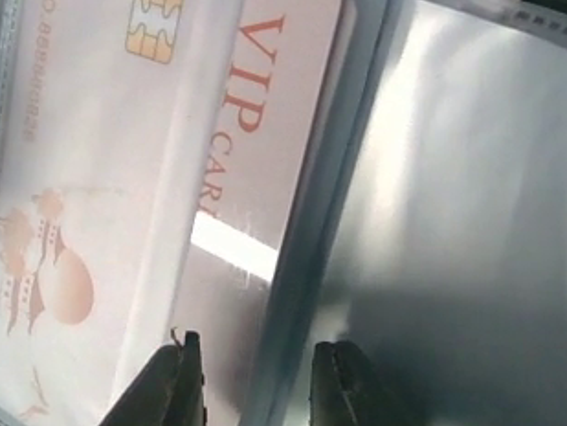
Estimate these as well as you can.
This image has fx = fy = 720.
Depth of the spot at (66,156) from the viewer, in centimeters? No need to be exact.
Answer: 11 centimeters
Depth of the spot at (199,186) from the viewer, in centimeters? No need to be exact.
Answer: 10 centimeters
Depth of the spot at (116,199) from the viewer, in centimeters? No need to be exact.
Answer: 11 centimeters
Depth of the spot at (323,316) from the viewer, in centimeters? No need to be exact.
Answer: 10 centimeters
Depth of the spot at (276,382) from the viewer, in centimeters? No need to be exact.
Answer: 10 centimeters
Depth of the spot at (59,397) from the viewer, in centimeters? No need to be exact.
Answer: 13 centimeters
